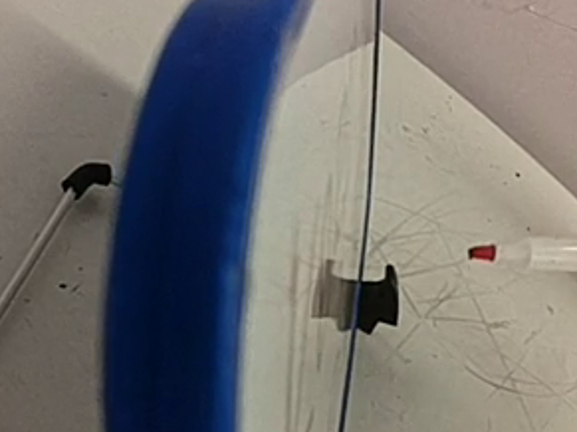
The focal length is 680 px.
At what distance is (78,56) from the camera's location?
0.395m

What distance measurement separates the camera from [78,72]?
382 millimetres

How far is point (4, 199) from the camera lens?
0.289m

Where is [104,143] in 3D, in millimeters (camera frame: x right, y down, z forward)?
(-97, -39, 349)

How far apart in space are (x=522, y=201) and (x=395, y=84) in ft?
0.500

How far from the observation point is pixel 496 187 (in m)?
0.553

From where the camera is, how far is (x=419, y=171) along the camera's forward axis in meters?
0.498

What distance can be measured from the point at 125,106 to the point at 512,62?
0.434m

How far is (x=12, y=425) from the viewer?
0.219 m

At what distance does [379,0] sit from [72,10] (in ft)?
1.228

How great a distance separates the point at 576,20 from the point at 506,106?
0.381 ft

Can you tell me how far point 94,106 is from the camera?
36.7 centimetres

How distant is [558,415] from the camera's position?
0.381 metres

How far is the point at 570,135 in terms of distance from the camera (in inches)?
25.68

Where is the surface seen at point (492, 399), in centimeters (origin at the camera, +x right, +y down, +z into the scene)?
(11.6, 10.1, 35.9)

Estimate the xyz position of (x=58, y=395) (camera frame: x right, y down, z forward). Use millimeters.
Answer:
(-86, 66, 236)
